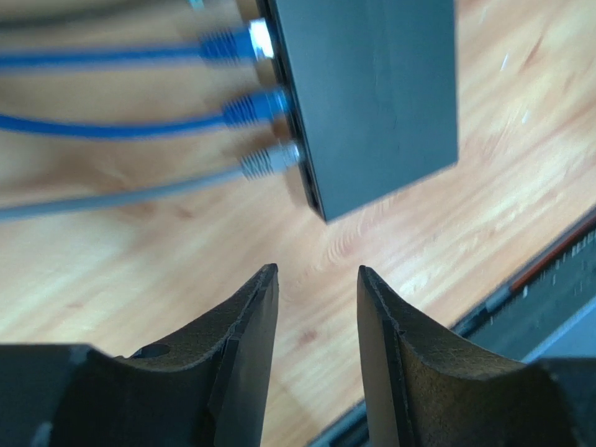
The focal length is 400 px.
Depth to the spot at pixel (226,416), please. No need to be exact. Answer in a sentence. The distance between the camera and the spot at pixel (226,416) comes out to 7 cm.
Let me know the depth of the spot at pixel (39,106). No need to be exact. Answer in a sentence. The distance between the camera and the spot at pixel (39,106) comes out to 18 cm.
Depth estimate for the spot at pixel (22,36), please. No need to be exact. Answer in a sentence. The spot at pixel (22,36) is at a depth of 17 cm.
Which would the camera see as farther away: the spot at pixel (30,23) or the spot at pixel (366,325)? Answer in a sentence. Between the spot at pixel (30,23) and the spot at pixel (366,325), the more distant from the lens is the spot at pixel (30,23).
